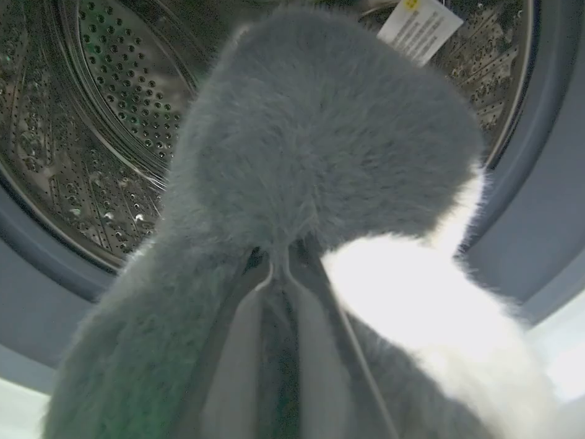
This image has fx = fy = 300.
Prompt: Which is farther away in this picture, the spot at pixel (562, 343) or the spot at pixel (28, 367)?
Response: The spot at pixel (562, 343).

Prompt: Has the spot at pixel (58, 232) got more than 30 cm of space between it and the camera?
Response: No.

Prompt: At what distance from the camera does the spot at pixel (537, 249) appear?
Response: Approx. 15.6 cm.

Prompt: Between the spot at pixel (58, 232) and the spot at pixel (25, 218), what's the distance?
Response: Approx. 2.5 cm.

